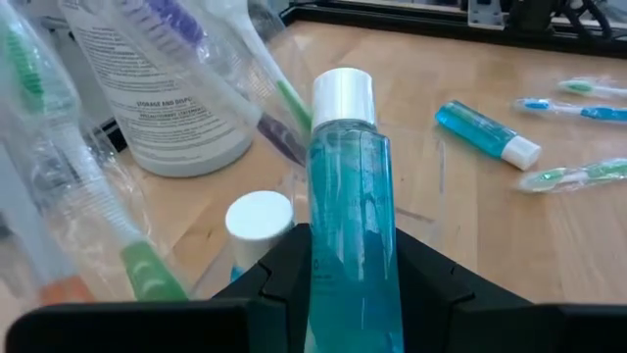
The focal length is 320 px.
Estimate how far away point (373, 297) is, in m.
0.084
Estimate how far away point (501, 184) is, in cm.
24.7
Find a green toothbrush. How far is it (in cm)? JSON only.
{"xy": [560, 179], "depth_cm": 24.2}
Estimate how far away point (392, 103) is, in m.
0.339
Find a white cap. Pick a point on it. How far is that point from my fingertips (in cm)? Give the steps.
Where the fingertips would meet: at (345, 235), depth ≈ 11.0 cm
White cap: at (260, 215), depth ≈ 9.7 cm
Forward = object depth − fingertip depth = 9.7 − 11.0 = -1.3 cm
Right of the fingertips ≈ -2.7 cm
Down from the fingertips ≈ -0.8 cm
Total distance = √(forward² + right² + down²) = √((-1.3)² + (-2.7)² + (-0.8)²) = 3.1 cm
